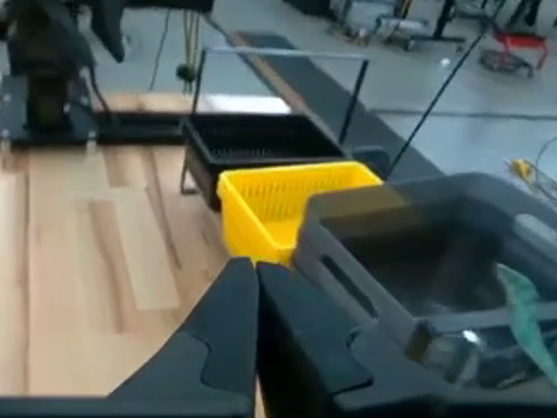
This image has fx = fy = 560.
Q: Say the depth of pixel (52,283). Answer in a sentence.
A: Looking through the camera, pixel (52,283) is about 488 mm away.
Q: What's the distance to pixel (290,172) from the camera position? Answer in a sentence.
A: Looking through the camera, pixel (290,172) is about 532 mm away.
Q: How much distance separates the camera from pixel (374,151)? Answer in a sentence.
A: From the viewpoint of this photo, pixel (374,151) is 757 mm away.
Q: Compare the depth of pixel (350,191) and pixel (377,24); which is closer to the camera? Answer in a sentence.
A: Between pixel (377,24) and pixel (350,191), the nearer to the camera turns out to be pixel (350,191).
Q: At what distance from the camera does pixel (35,0) appear? Answer in a sentence.
A: Relative to the camera, pixel (35,0) sits at a depth of 407 mm.
Q: What is the distance between pixel (377,24) and pixel (52,283), measured point to point? Answer in a sentence.
A: Measured in 3D, the distance from pixel (377,24) to pixel (52,283) is 4185 mm.
